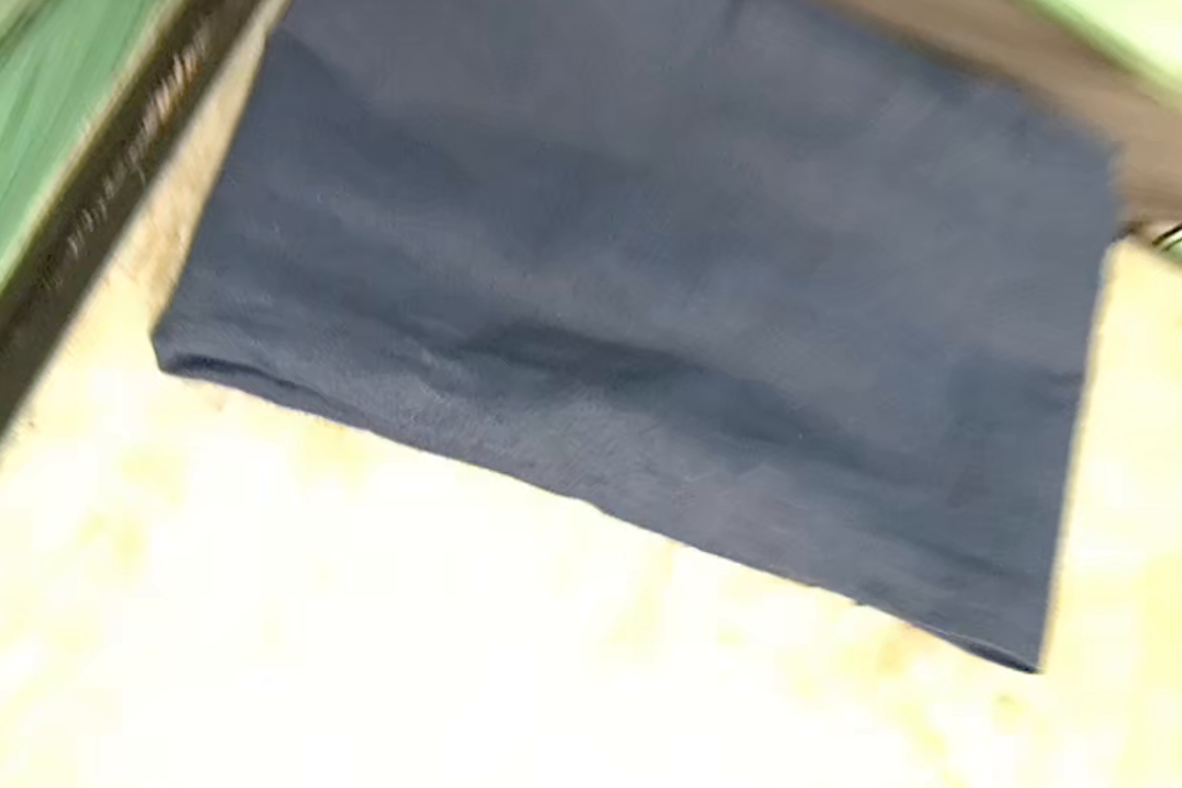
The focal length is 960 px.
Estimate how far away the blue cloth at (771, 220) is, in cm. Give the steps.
Actual size ≈ 33.0 cm
Edges: (269, 46), (1090, 332)
Size in pixels = √((1090 − 269)² + (332 − 46)²) = 869 px
Depth = focal length × actual size ÷ size in pixels = 960 × 33.0 ÷ 869 = 36.5 cm
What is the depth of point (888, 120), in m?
0.380
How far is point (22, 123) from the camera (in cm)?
35.3
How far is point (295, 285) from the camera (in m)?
0.319
